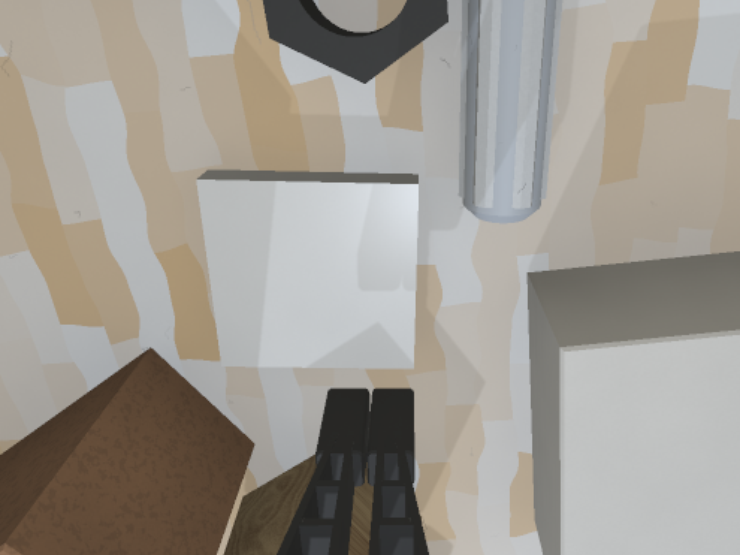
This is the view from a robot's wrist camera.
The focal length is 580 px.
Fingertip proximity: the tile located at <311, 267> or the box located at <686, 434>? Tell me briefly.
the tile
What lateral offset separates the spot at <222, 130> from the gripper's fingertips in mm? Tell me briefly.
Maybe 39 millimeters left.
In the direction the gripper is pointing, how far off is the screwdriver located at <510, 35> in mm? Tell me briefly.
Roughly 13 millimeters.
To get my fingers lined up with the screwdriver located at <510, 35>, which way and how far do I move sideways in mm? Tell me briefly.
About 32 millimeters right.
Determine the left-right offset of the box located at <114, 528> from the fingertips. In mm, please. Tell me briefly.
For the box located at <114, 528>: 59 millimeters left.
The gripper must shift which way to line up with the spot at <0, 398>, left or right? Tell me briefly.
I'm going with left.
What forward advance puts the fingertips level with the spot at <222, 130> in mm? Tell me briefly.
32 millimeters along the approach axis.
